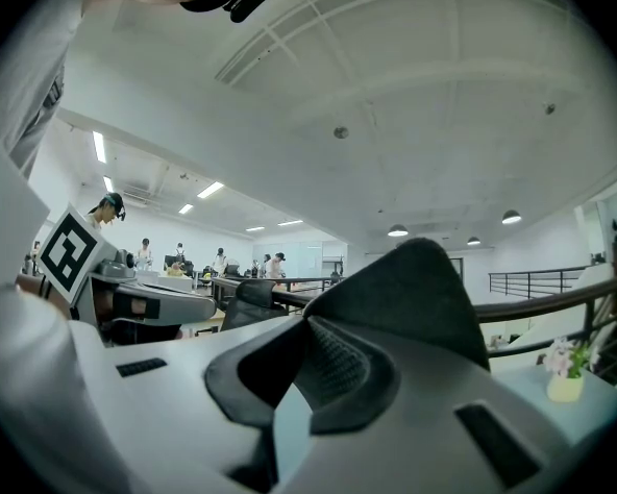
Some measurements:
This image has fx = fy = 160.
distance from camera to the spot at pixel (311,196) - 3.12 metres
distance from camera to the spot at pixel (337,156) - 2.85 metres
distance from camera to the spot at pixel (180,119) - 1.08 metres
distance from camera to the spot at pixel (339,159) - 2.93 metres
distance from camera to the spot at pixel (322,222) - 3.56 metres
